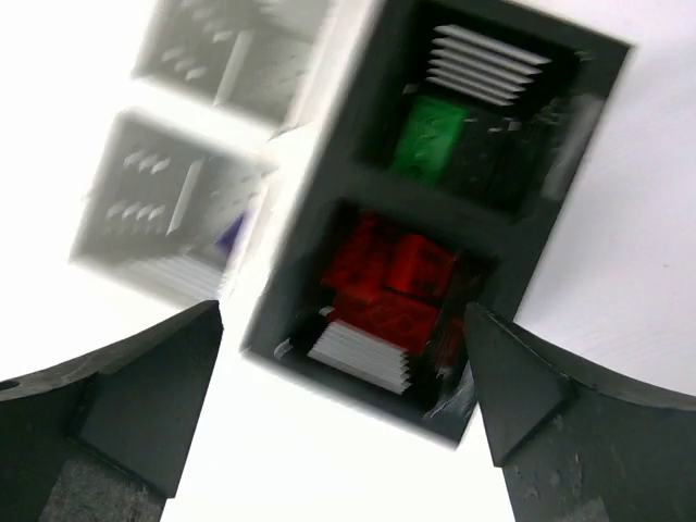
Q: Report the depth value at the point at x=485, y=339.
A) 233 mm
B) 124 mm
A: B
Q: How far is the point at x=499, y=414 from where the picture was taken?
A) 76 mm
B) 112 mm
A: B
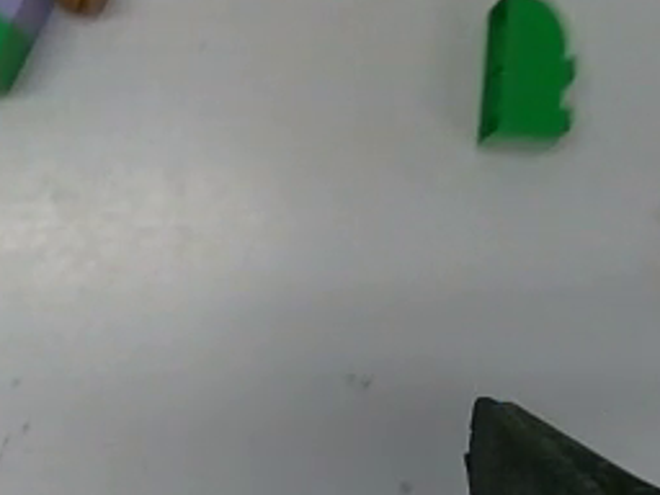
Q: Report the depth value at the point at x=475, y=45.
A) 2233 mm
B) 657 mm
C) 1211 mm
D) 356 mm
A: D
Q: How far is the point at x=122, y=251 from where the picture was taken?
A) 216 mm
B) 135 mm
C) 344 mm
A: C
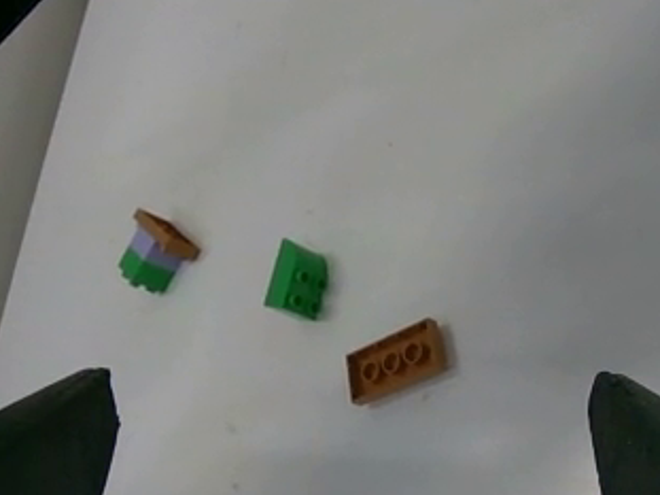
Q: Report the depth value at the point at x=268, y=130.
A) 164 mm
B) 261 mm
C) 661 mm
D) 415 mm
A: C
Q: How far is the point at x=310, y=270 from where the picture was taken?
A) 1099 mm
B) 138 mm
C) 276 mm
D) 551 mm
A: D
